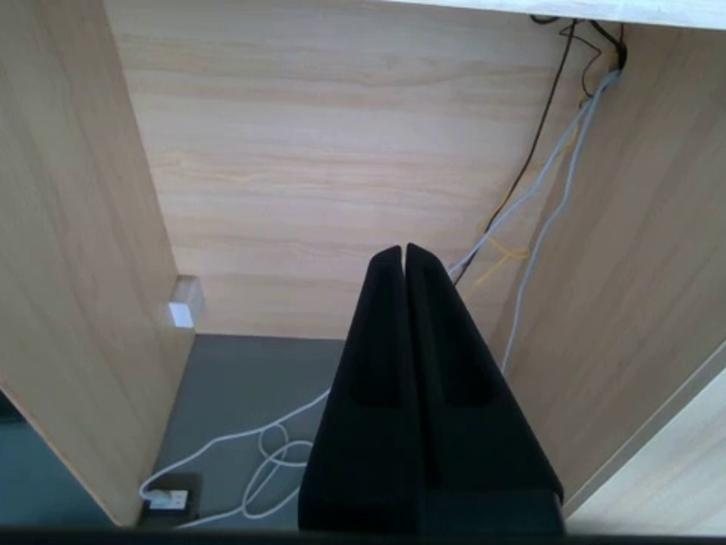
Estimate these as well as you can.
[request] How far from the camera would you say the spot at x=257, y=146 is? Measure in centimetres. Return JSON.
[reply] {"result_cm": 87.3}
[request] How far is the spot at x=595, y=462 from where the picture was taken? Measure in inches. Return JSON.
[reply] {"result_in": 28.3}
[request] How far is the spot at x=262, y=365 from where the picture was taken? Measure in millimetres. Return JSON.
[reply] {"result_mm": 1187}
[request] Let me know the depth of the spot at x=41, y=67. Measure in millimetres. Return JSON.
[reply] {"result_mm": 597}
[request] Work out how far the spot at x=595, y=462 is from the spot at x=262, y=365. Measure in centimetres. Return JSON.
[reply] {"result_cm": 74.2}
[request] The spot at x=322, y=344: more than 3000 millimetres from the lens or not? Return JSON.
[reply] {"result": false}
